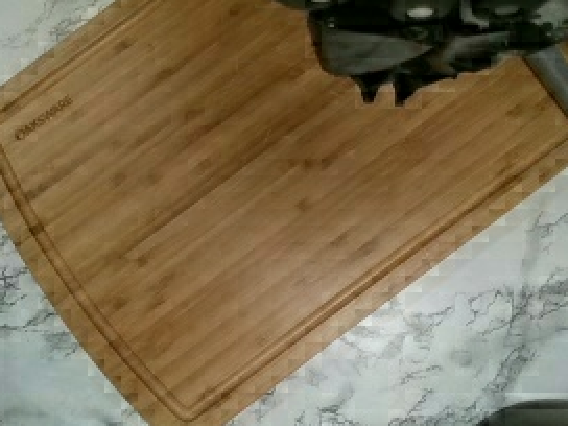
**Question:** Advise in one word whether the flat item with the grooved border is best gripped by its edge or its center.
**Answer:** Edge

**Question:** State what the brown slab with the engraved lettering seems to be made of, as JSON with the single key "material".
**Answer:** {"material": "wood or bamboo"}

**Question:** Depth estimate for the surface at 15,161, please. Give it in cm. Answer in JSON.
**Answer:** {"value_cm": 47.3}

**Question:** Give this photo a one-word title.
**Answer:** Countertop

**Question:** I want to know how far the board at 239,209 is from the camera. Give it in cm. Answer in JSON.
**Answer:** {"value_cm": 45.9}

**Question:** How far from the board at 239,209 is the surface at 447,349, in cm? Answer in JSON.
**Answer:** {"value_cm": 17.6}

